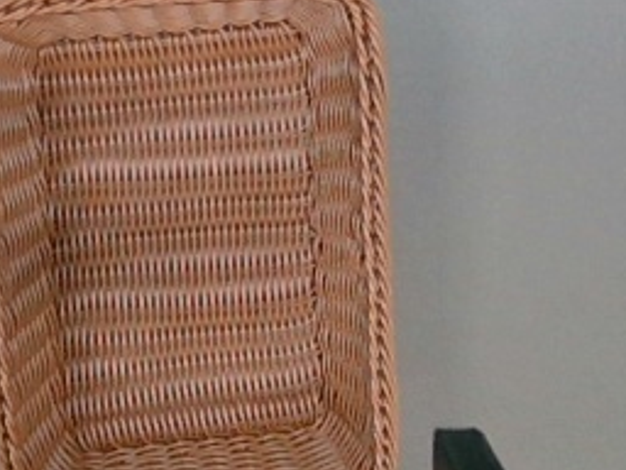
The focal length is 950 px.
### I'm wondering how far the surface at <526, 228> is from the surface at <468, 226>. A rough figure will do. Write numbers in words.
Thirty-nine millimetres

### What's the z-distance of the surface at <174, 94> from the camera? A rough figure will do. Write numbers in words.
Five hundred eighty-nine millimetres

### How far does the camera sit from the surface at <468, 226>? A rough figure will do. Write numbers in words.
Six hundred thirty-six millimetres

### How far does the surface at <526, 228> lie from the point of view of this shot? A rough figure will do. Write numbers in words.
Six hundred forty-one millimetres

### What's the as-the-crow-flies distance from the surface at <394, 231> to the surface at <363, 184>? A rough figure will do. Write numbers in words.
Seventy-nine millimetres

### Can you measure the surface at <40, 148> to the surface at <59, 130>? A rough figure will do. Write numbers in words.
Sixteen millimetres

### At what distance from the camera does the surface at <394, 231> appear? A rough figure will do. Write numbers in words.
Six hundred thirty-two millimetres

